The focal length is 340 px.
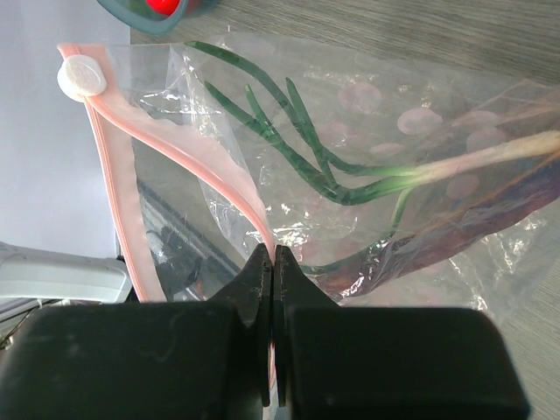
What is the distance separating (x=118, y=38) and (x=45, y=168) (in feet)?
0.940

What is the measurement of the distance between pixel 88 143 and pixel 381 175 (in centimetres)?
61.9

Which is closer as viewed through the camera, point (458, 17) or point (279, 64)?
point (458, 17)

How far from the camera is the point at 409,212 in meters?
0.330

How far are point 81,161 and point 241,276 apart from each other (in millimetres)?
739

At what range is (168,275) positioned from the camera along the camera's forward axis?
61.2 cm

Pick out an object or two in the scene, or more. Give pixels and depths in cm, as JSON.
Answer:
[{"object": "long green-leaved stalk", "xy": [305, 129], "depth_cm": 37.7}]

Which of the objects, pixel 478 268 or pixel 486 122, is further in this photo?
pixel 478 268

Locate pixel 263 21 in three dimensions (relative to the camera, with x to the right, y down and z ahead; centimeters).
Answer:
(-2.0, -21.4, 38.6)

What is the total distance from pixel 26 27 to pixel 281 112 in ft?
1.488

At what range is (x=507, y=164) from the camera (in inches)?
11.06

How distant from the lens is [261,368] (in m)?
0.067

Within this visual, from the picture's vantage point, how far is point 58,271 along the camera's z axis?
442 millimetres

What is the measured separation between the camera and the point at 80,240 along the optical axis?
0.805 metres

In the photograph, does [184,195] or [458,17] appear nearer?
[458,17]

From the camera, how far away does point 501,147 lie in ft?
0.920

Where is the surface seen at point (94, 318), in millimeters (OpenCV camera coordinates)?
(-19, 11, 34)

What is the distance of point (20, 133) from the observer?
1.968 feet
